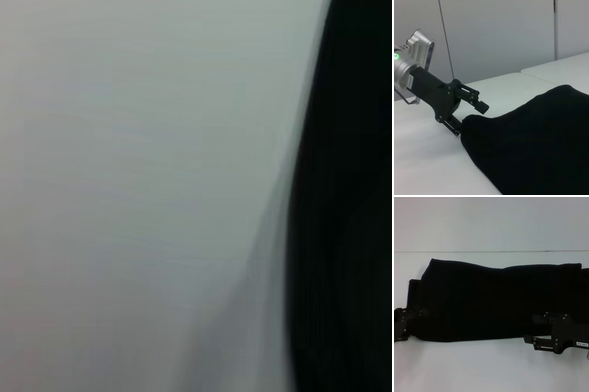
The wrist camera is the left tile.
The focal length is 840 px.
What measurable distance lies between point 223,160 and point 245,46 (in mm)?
28

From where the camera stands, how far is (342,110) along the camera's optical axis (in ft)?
0.713

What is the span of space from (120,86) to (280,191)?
0.053 m

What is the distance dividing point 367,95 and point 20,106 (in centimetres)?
11.7

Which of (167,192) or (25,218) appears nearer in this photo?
(25,218)

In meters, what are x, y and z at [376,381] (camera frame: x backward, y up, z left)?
(-0.213, -0.047, -0.045)

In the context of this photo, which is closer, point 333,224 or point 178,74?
point 178,74

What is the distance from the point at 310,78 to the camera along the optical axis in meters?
0.209

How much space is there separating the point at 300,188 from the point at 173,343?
57mm

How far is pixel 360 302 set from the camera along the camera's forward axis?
212 millimetres

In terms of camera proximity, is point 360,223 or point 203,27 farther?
point 360,223

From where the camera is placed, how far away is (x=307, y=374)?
19.8 cm

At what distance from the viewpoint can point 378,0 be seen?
236mm

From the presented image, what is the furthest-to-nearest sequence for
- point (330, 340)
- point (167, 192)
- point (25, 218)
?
point (330, 340)
point (167, 192)
point (25, 218)

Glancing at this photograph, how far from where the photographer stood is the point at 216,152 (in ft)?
0.582

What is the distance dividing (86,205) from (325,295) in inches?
2.98

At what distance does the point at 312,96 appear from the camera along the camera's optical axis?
209mm

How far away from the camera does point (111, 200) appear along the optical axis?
15.3 cm

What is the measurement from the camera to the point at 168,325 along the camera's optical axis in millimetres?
162

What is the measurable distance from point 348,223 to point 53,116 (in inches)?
3.84

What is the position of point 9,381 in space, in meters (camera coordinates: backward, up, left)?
(-0.134, -0.028, 0.028)

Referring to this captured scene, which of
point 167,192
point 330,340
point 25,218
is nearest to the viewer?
point 25,218

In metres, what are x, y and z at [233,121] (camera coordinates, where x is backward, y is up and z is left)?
(-0.183, 0.016, -0.008)
